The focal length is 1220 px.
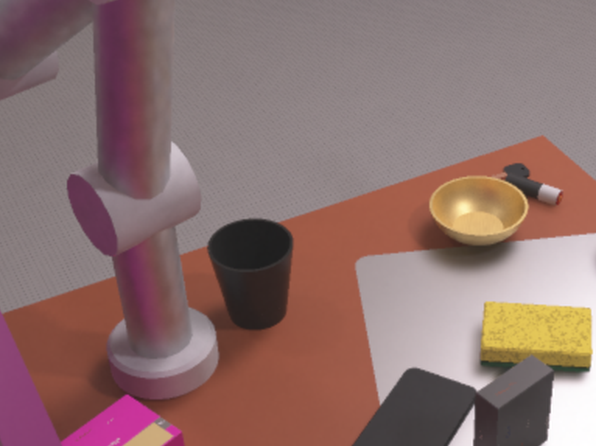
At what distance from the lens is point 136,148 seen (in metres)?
0.966

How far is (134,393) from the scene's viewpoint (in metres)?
1.133

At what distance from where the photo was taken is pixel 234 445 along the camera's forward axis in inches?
42.64

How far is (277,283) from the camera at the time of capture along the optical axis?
3.818 feet

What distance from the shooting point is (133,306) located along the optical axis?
1.093 metres

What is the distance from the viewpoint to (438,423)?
42.26 inches

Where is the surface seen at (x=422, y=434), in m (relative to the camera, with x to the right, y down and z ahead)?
(0.109, 0.186, 1.065)

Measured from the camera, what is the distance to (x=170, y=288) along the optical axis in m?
1.086

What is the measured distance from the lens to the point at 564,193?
134.5cm

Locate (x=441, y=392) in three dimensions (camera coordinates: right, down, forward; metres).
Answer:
(0.130, 0.155, 1.103)

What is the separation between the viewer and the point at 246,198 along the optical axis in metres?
2.566
